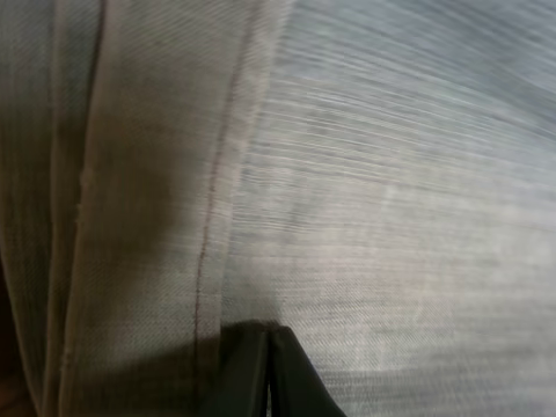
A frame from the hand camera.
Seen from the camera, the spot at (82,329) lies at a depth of 8.8cm.
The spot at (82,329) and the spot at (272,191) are 5.7cm apart.
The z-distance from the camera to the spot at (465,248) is 12.9cm.
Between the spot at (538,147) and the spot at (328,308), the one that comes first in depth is the spot at (328,308).
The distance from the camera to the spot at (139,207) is 8.9cm.
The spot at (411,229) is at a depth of 12.0cm.
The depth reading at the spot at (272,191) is 10.1cm.
